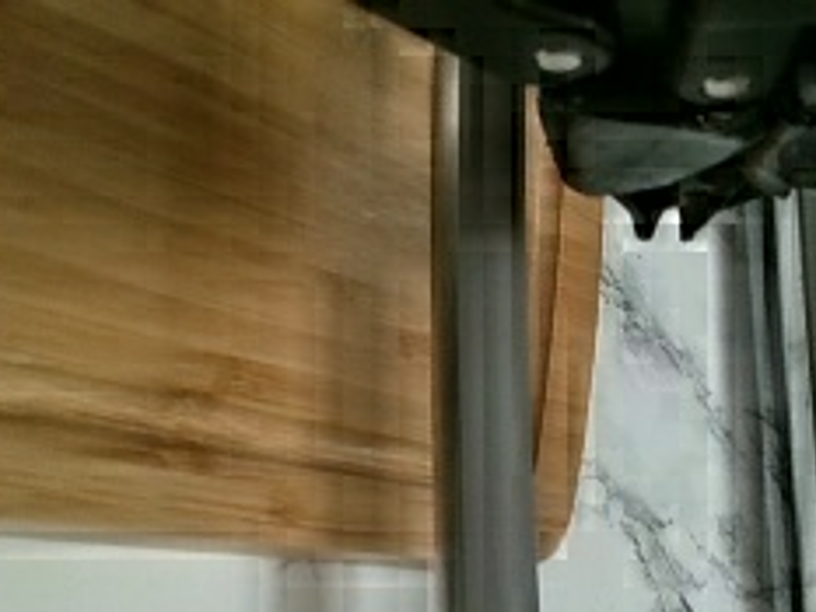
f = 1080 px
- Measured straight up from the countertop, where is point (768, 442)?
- 0.0 cm
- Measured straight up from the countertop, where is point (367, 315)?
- 2.0 cm
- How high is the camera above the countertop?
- 18.4 cm
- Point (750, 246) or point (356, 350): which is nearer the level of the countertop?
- point (750, 246)
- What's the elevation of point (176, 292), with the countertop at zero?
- 2.1 cm
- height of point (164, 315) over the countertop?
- 2.1 cm
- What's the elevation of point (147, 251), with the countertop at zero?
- 2.1 cm
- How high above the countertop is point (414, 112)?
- 2.1 cm
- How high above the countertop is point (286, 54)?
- 2.1 cm
